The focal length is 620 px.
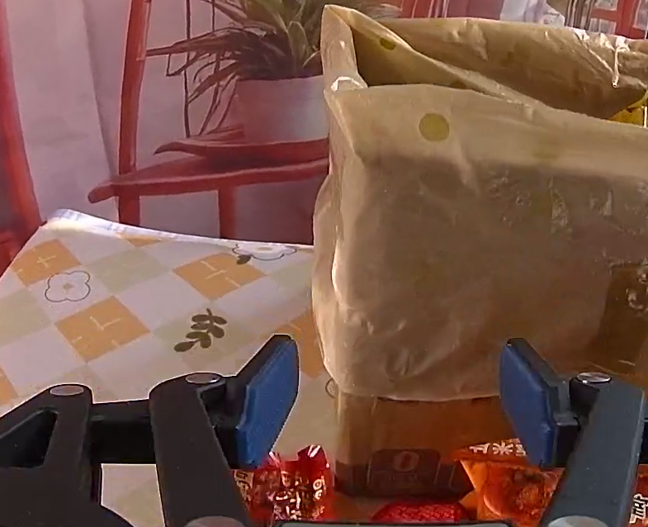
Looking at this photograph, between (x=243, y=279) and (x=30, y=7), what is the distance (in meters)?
0.329

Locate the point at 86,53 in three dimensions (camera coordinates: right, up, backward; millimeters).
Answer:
(-243, 203, -561)

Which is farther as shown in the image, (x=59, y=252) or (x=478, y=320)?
(x=59, y=252)

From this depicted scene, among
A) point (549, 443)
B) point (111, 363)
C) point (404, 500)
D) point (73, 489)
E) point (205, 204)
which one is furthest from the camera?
point (205, 204)

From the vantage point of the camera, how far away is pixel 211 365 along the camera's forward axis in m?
0.413

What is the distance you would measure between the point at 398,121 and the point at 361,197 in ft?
0.102

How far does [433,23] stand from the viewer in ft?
1.206

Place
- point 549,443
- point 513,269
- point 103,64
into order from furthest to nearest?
1. point 103,64
2. point 513,269
3. point 549,443

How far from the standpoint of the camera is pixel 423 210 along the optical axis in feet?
0.711

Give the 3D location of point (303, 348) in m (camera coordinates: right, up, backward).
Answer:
(-0.015, -0.060, -0.433)

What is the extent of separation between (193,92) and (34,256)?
0.257m

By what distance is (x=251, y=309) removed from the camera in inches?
18.24

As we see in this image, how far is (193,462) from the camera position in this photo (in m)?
0.079

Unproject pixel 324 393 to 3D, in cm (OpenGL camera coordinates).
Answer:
(0.0, -8.5, -39.9)

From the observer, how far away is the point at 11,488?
0.068 metres

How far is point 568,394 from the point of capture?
10.1 centimetres

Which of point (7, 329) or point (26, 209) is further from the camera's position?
point (26, 209)

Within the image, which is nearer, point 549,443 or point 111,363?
point 549,443

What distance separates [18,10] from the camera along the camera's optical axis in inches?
19.47

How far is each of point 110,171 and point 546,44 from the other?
1.585 ft

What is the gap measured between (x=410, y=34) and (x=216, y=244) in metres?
0.261

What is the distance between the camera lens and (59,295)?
462mm

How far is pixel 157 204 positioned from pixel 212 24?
0.219m
